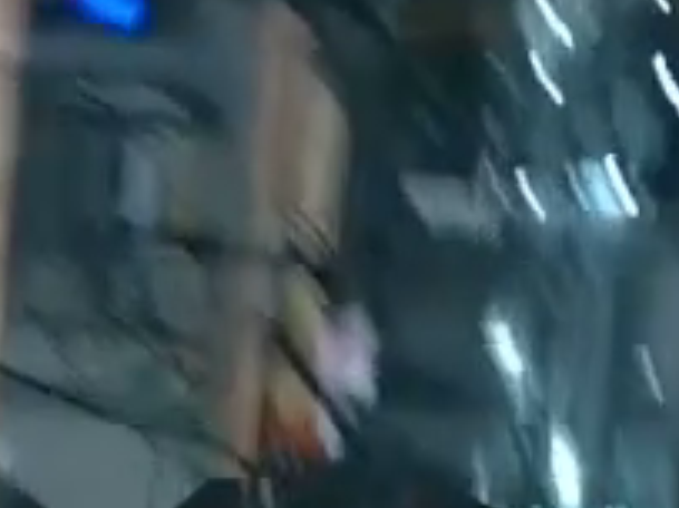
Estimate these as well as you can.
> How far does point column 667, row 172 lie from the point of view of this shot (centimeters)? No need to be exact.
~437 centimeters
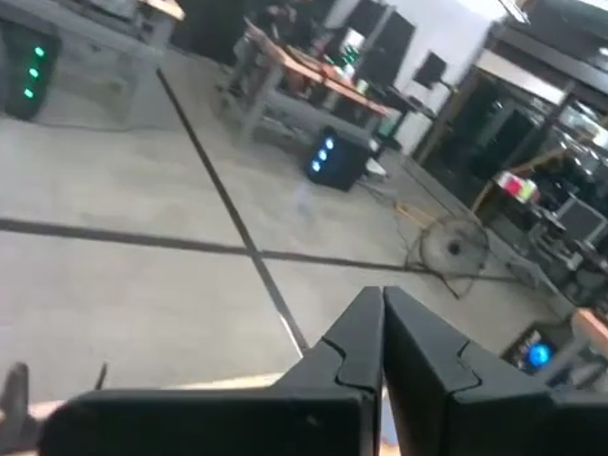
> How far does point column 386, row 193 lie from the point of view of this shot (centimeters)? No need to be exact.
~456 centimeters
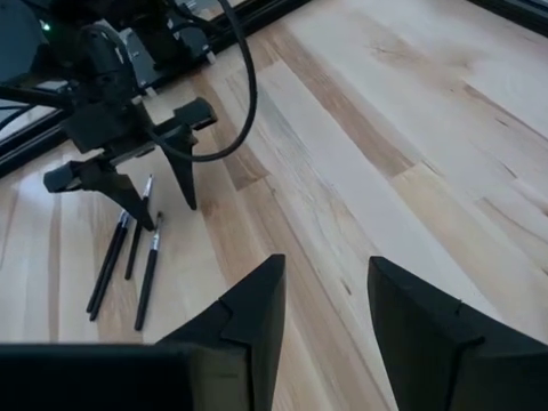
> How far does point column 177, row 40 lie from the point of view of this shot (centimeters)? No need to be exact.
~57 centimeters
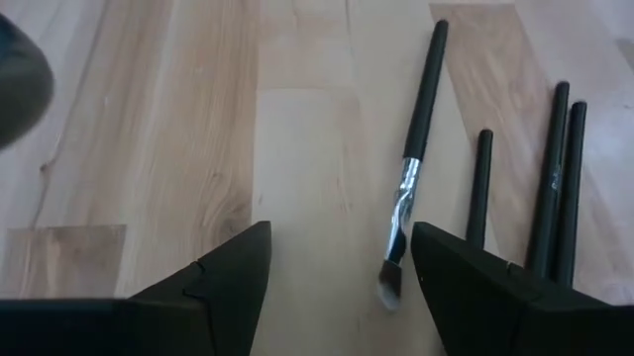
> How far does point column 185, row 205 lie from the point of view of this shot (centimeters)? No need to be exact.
~12 centimeters
